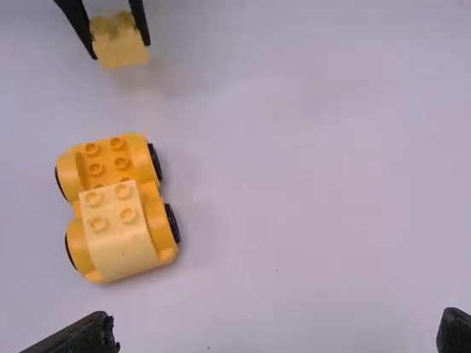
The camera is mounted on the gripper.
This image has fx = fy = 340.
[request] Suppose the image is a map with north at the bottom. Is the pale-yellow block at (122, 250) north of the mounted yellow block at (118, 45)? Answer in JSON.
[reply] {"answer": "yes"}
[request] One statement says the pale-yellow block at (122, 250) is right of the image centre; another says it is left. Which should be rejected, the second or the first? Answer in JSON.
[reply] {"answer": "the first"}
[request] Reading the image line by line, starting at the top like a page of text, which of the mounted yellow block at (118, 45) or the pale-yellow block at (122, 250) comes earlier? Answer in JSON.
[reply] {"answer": "the mounted yellow block"}
